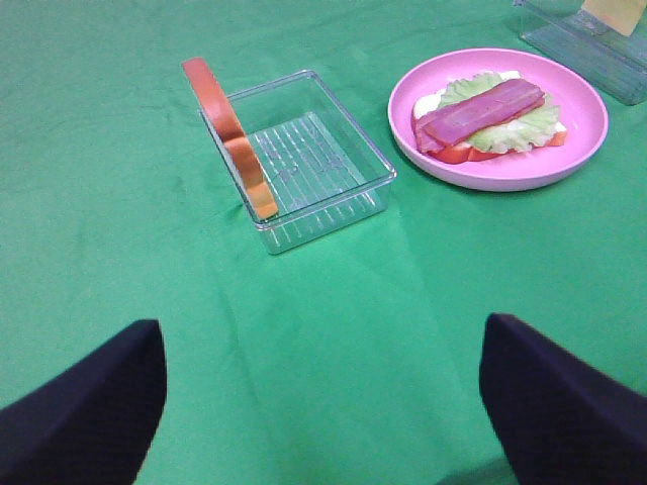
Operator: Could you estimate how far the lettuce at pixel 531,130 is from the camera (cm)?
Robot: about 48.7 cm
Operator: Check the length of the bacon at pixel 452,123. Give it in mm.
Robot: about 132 mm
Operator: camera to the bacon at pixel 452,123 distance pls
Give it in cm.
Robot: about 48.8 cm
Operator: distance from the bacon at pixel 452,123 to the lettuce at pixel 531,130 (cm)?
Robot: about 7.6 cm
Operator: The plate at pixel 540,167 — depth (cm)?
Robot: about 48.5 cm
